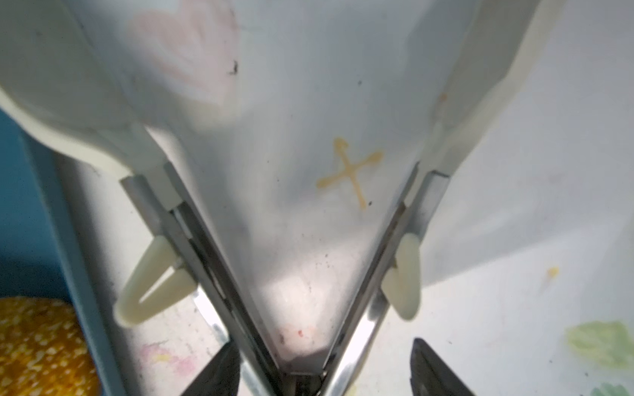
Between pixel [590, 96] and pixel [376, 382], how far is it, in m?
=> approx 0.140 metres
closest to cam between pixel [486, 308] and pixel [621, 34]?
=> Pixel [621, 34] is in front.
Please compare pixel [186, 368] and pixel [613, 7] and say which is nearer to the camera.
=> Pixel [613, 7], by the look of it.
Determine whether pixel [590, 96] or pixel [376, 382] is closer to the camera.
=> That's pixel [590, 96].
